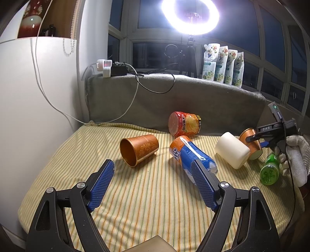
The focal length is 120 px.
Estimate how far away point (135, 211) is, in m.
0.181
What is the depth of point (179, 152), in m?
0.271
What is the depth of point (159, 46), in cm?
97.6
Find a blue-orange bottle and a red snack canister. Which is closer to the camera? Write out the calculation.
Blue-orange bottle: pixel (191, 156), depth ≈ 24.3 cm
Red snack canister: pixel (183, 126), depth ≈ 37.2 cm
Depths: 24.3 < 37.2
Closer to the camera: blue-orange bottle
